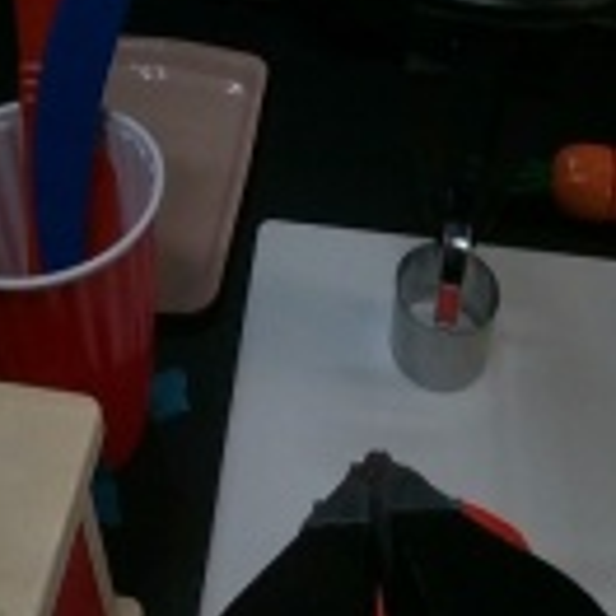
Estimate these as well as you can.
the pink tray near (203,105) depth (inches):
21.5
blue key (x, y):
No blue key in view.
